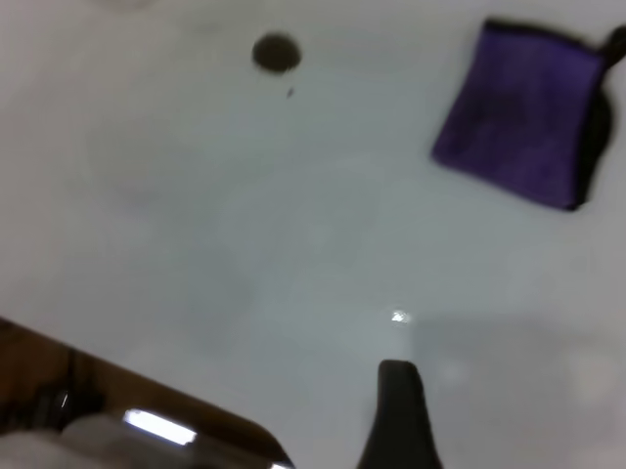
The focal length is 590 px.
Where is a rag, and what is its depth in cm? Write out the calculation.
Location: (524, 112)
Edges: (503, 188), (563, 34)
Apparent size = sqrt((563 - 503)^2 + (188 - 34)^2) = 165 px
Real size ≈ 12.3 cm
Depth = focal length * real size / apparent size = 590 * 12.3 / 165 = 44.0 cm
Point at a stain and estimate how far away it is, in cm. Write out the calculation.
Location: (276, 54)
Edges: (259, 39), (294, 68)
Apparent size = sqrt((294 - 259)^2 + (68 - 39)^2) = 45 px
Real size ≈ 3.8 cm
Depth = focal length * real size / apparent size = 590 * 3.8 / 45 = 49.8 cm
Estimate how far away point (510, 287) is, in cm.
41.5
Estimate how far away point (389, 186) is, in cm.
44.1
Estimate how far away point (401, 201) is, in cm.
43.8
